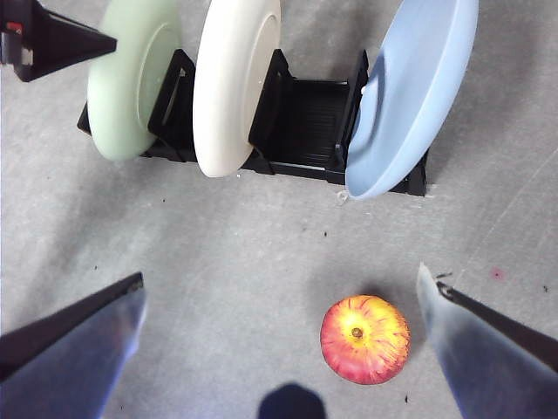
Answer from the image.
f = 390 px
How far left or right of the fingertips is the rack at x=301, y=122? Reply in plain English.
Seen from the wrist camera, the rack at x=301, y=122 is offset from the fingertips by 0.7 inches to the right.
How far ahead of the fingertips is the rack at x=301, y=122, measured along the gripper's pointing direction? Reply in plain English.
Looking down the gripper's axis, the fingertips are behind the rack at x=301, y=122 by 13.4 inches.
